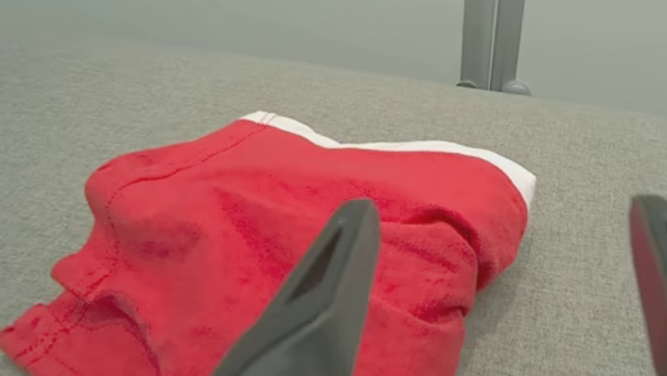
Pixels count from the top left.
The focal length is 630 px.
Question: What's the camera's distance to the red garment at (239, 258), in cm?
Answer: 23.6 cm.

Question: What depth would a depth sensor at the camera report for the surface at (123, 218), in cm?
Answer: 25.4 cm.

Question: What's the straight distance from the red garment at (239, 258) over to the surface at (123, 218), in cm?
Answer: 4.8 cm.

Question: How far into the scene is the surface at (249, 179), counting from the camera, in cm?
Answer: 25.8 cm.

Question: What's the camera depth reading for the surface at (82, 330), in cm?
Answer: 26.2 cm.

Question: distance camera the surface at (77, 263)
(in cm)
Answer: 26.8 cm.

Question: Give me the direct distance from the surface at (518, 229) to the surface at (77, 263). (in cm)
Answer: 17.4 cm.

Question: Give me the direct distance from the surface at (145, 279) to the surface at (484, 13). (in cm)
Answer: 60.5 cm.

